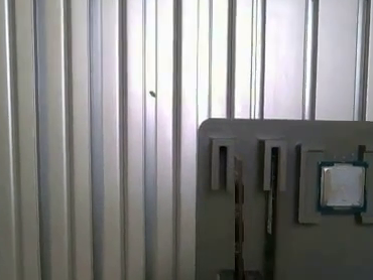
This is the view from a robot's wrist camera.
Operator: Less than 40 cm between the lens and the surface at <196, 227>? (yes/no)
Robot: Yes.
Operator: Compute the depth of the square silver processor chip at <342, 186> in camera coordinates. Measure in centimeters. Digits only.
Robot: 27.6
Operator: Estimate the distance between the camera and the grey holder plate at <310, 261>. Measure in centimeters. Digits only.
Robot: 28.8
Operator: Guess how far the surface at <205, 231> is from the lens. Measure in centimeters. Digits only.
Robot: 29.2
